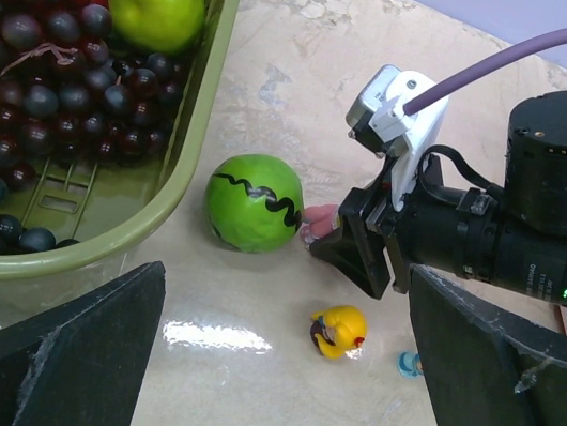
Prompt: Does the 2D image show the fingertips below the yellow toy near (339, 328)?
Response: no

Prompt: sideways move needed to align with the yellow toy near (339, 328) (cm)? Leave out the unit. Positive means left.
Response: -3

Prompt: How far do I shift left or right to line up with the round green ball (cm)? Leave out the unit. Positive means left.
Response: +3

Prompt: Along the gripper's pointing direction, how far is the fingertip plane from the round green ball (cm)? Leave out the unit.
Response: 13

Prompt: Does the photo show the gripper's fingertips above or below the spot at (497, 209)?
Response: below

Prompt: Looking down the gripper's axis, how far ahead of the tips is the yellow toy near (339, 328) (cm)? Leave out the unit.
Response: 6

